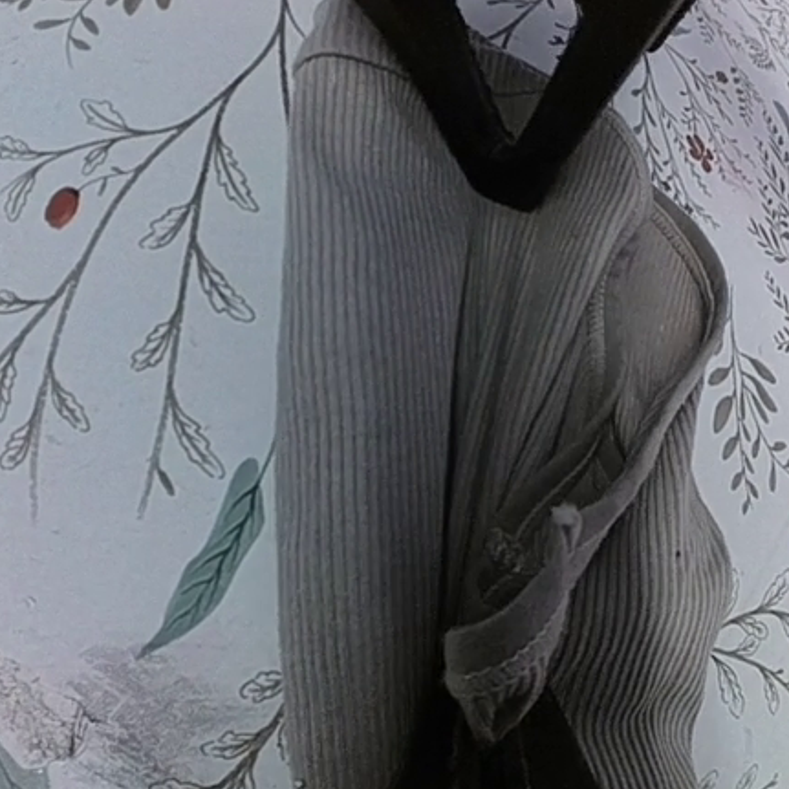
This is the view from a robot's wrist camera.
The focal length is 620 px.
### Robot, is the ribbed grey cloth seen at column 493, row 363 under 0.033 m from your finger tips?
no

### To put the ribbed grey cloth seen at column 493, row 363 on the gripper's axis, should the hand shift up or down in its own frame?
up

